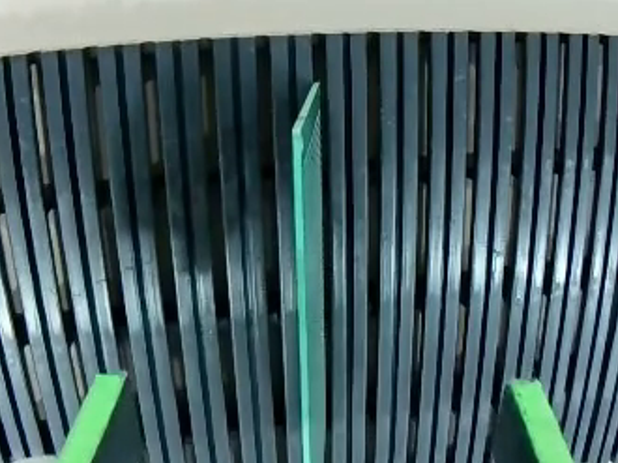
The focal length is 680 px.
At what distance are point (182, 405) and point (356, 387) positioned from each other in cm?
5.9

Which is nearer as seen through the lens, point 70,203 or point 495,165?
point 70,203

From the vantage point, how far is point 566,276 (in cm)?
22.6

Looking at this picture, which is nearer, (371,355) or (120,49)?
(120,49)

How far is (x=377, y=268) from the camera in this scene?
0.212 meters

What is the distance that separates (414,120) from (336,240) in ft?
0.142

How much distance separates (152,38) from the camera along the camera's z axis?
0.636 ft

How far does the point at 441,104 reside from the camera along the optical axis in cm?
19.5

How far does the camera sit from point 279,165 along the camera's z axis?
19.3 centimetres

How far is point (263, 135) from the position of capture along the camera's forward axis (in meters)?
0.191

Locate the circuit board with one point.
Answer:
(308,227)

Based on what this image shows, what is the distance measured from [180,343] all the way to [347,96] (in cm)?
9.3

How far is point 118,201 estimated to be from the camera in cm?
18.7

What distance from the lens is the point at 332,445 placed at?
22.9cm

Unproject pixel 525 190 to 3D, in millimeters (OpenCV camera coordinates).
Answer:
(70, -13, 209)

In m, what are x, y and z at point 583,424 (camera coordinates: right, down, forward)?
(0.111, 0.078, 0.248)

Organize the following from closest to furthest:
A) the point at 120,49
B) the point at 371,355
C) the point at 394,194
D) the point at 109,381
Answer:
the point at 109,381 < the point at 120,49 < the point at 394,194 < the point at 371,355

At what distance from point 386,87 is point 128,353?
11.5 cm
